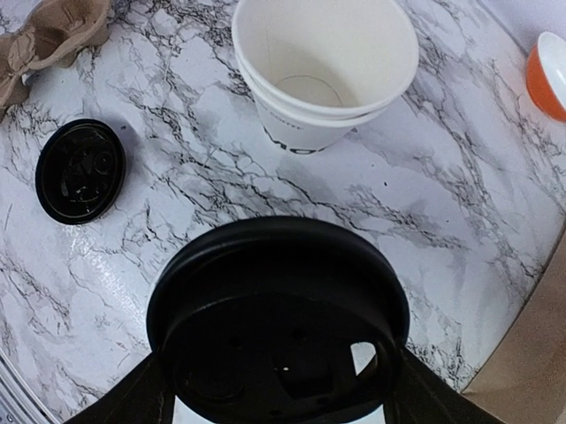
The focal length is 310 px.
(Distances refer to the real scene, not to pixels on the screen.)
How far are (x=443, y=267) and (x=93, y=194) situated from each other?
1.026 feet

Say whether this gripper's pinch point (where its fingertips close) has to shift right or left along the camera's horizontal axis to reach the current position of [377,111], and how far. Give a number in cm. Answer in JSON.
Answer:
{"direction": "right", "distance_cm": 4.3}

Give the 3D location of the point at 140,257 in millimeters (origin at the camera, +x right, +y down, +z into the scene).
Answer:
(-111, 39, 232)

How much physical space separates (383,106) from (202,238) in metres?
0.09

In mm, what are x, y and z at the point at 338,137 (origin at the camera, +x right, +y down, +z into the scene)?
(40, -47, 190)

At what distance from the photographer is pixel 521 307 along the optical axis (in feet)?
0.80

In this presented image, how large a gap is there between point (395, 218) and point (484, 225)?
10.1 cm

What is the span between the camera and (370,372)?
81 millimetres

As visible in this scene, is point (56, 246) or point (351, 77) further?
point (56, 246)

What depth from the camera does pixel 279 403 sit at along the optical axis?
0.275 ft

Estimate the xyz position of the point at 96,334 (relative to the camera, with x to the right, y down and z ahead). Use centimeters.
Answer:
(-15.9, 11.1, 22.4)

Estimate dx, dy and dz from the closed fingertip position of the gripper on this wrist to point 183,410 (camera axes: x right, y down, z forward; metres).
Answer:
(-0.083, 0.127, 0.129)

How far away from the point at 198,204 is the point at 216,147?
0.05 meters

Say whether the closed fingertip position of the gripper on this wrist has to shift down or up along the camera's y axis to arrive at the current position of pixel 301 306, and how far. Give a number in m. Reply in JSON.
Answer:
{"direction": "up", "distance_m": 0.028}

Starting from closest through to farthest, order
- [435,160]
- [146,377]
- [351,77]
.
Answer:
[146,377], [351,77], [435,160]

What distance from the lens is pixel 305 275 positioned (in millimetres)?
75

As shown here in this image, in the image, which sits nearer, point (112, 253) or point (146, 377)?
point (146, 377)

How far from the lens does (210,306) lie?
71mm

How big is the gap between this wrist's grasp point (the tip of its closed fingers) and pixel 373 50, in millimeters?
157

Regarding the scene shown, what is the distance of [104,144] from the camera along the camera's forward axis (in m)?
0.23

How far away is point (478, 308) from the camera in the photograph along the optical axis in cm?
24.1

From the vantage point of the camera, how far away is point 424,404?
61 mm

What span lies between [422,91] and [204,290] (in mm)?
274

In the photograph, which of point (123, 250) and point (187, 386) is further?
point (123, 250)

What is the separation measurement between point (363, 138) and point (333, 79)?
0.06m

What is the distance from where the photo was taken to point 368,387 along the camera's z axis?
8.2 centimetres

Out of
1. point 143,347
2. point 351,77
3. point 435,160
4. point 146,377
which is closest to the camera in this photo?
point 146,377
